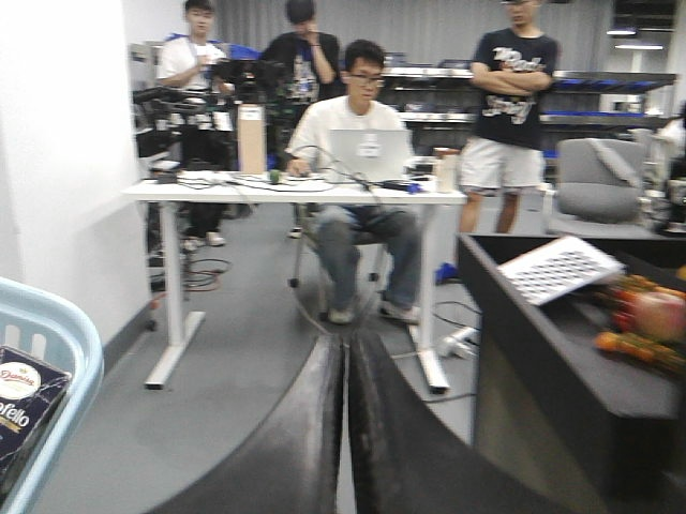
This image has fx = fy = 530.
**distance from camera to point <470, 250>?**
3.8 feet.

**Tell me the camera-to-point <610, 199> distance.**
9.4 feet.

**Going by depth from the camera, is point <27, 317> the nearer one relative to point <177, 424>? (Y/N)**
Y.

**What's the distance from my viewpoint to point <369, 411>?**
0.3 feet.

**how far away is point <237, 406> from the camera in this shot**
6.2 feet.

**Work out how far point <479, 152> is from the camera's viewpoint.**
10.1 feet.

